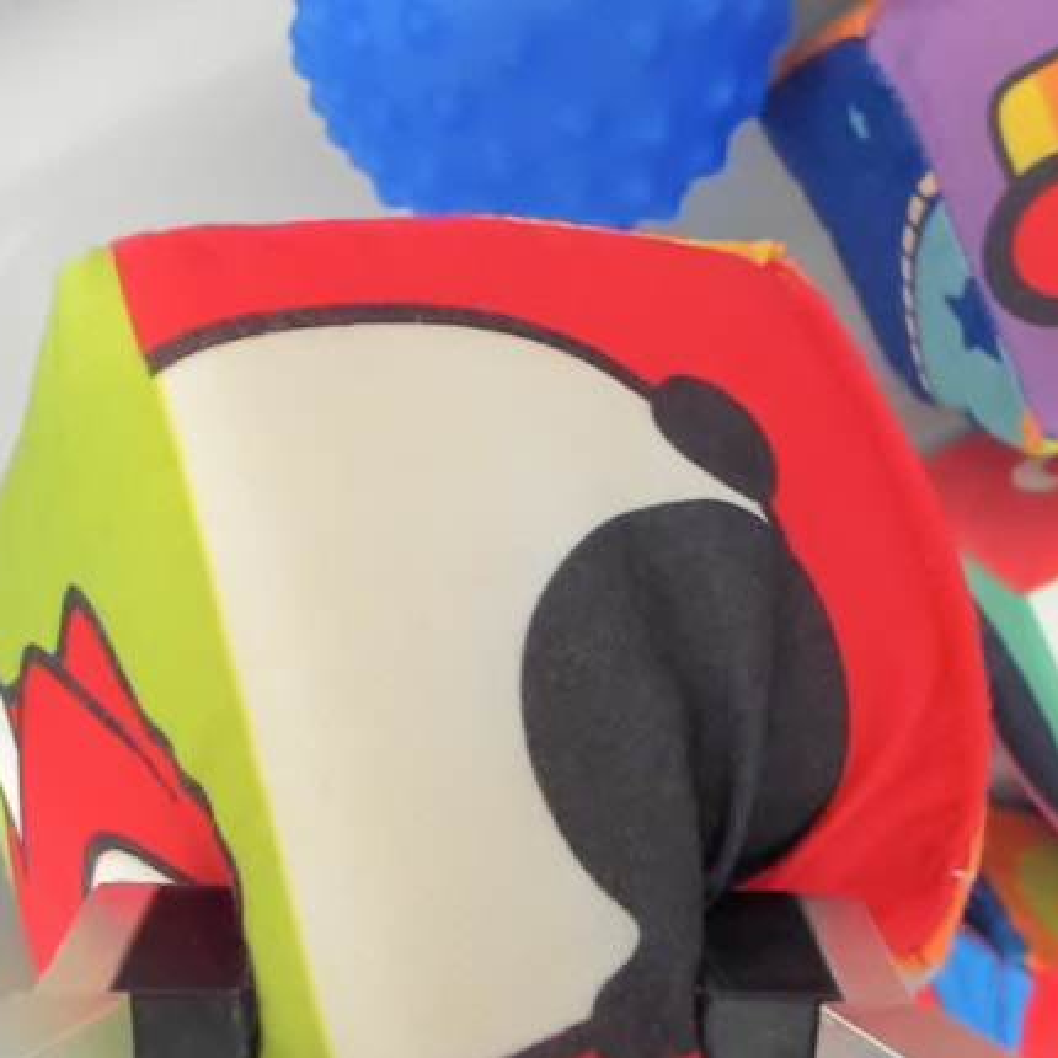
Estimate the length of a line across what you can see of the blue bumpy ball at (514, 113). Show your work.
Physical size ~ 7.4 cm
Endpoints: (321, 113), (754, 113)
Apparent size = 754 - 321 = 433 px
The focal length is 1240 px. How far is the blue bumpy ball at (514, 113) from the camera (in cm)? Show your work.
Distance from the camera = focal length * physical size / apparent size = 1240 * 7.4 / 433 = 21.2 cm
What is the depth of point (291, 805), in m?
0.11
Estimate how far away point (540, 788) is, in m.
0.12
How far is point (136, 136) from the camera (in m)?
0.27
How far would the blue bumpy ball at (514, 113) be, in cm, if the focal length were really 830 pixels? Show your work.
Distance from the camera = focal length * physical size / apparent size = 830 * 7.4 / 433 = 14.2 cm
